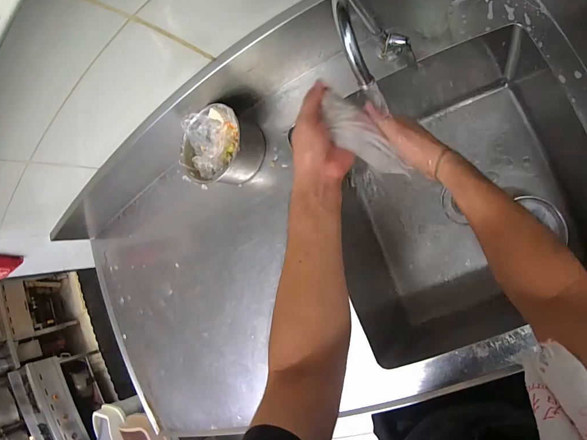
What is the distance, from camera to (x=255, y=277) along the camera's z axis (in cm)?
73.1

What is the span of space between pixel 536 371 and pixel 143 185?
939mm

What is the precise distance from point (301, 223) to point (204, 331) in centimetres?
50.1

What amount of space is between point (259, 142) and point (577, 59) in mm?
635

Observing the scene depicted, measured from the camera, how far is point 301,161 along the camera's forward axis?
45.0 centimetres

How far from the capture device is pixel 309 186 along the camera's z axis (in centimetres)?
44.5

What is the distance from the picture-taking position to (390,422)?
0.604 meters

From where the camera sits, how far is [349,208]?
0.904 metres

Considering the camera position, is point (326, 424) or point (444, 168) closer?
point (326, 424)

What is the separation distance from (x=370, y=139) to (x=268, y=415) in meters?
0.378

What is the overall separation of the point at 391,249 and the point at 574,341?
24.92 inches

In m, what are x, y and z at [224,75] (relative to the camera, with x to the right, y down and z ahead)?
(-0.138, -0.273, 0.627)

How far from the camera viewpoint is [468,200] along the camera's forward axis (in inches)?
15.97

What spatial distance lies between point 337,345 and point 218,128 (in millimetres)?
467

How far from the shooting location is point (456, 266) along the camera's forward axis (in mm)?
823

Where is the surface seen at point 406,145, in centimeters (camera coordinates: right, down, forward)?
(15.3, -10.4, 46.3)

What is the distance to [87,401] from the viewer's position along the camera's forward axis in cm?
219.7

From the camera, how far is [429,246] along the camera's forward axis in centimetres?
83.8

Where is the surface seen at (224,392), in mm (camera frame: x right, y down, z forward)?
(-180, 409, 774)
